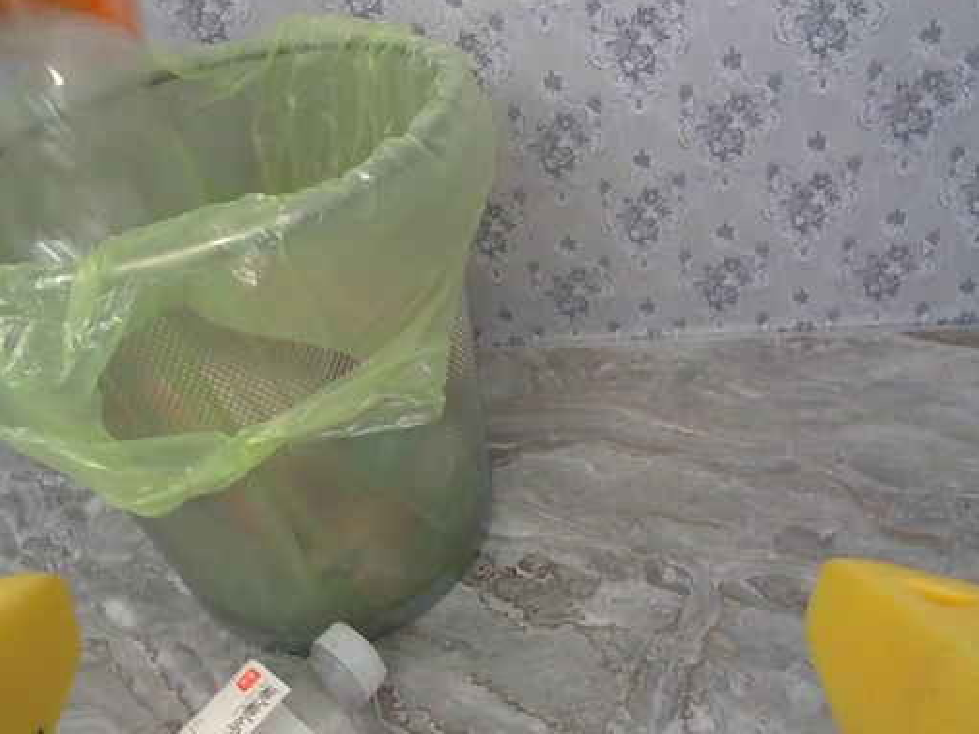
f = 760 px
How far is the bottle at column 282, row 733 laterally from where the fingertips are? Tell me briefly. 80 mm to the left.
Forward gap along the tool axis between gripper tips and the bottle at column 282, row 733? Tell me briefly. Around 196 mm forward.
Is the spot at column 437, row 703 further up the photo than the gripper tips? No.
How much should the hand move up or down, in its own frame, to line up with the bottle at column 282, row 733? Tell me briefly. Move 297 mm down.
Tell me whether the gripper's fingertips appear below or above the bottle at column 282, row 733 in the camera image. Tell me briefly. The gripper's fingertips appear above the bottle at column 282, row 733 in the camera image.
